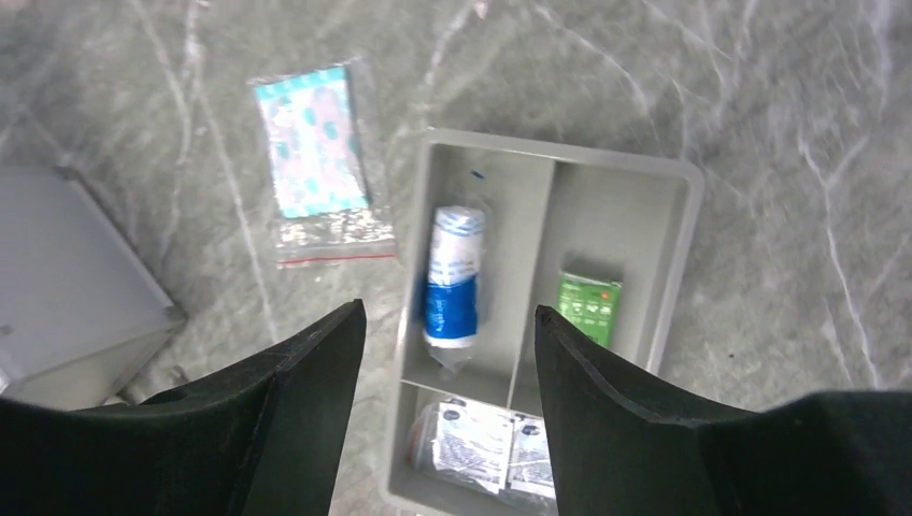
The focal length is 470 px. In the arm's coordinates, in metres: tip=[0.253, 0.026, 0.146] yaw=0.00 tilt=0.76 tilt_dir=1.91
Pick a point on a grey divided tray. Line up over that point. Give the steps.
Grey divided tray: pixel (594, 209)
Going straight down, the gripper lands at: (525, 251)
Gap right in the picture ≈ 0.038 m
Gap up in the picture ≈ 0.025 m
Picture right, in the arm's axes = (cos(yaw), sin(yaw)) = (cos(0.00), sin(0.00)) = (1.000, 0.000)
Picture up, in the arm's axes = (-sin(yaw), cos(yaw)) = (0.000, 1.000)
Move = gap right × picture right + gap up × picture up = 0.038 × (1.000, 0.000) + 0.025 × (0.000, 1.000) = (0.038, 0.025) m
New position = tip + move = (0.253, 0.026) + (0.038, 0.025) = (0.291, 0.051) m
Distance to move = √(0.038² + 0.025²) = 0.045 m
Lined up to begin with (within 0.02 m)? 0.045 ≥ 0.02, so no
